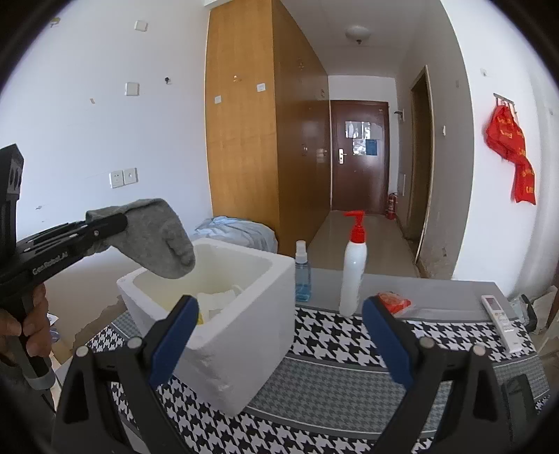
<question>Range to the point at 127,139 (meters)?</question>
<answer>0.857</answer>
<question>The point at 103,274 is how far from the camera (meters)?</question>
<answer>0.831</answer>
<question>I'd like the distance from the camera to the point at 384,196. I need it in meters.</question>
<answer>3.395</answer>
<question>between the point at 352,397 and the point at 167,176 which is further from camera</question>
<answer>point at 167,176</answer>
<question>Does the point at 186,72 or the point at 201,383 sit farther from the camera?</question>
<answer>point at 186,72</answer>
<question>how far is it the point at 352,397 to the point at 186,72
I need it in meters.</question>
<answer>1.816</answer>
